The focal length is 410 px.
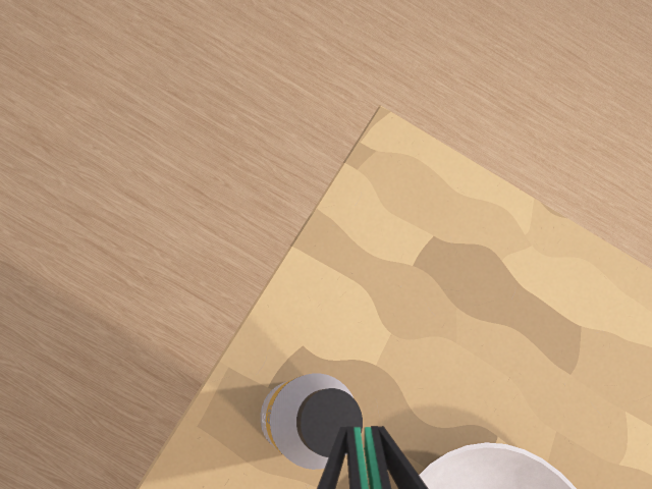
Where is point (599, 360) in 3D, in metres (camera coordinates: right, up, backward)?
(0.250, -0.106, -0.373)

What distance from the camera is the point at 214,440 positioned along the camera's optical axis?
0.280 meters

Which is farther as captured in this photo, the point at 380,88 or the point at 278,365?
the point at 380,88

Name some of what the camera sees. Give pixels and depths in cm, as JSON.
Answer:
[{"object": "bottle", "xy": [308, 418], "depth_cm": 18.9}]

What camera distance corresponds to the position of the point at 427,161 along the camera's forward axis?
0.410 meters

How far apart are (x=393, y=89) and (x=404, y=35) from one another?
0.259 metres

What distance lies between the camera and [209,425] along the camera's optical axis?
0.928 feet

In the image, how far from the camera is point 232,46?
1.247 metres

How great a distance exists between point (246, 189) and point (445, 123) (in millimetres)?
698

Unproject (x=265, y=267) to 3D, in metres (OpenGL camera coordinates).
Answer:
(-0.152, -0.057, -1.020)

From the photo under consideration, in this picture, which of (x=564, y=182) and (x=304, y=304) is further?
(x=564, y=182)

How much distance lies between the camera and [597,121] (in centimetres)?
150.9

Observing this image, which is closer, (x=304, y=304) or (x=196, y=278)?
(x=304, y=304)

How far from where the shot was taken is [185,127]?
1110 millimetres

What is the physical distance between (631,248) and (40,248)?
168.1 centimetres

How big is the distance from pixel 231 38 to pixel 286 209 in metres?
0.596

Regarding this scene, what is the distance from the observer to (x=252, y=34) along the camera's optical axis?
4.205ft

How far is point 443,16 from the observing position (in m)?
1.523
